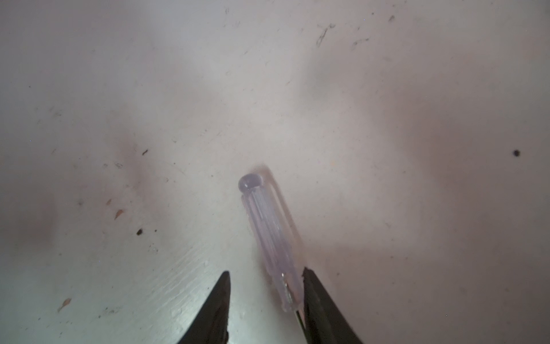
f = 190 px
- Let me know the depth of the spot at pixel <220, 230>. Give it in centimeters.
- 12.8 cm.
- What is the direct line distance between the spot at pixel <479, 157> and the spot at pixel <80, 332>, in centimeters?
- 27.4 cm.
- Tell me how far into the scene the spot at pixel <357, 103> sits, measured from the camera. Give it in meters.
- 0.136 m.
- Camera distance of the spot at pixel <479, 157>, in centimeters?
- 11.8 cm.
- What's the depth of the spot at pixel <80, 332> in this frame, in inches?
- 5.0 in.
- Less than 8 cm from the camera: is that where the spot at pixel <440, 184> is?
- Nope.
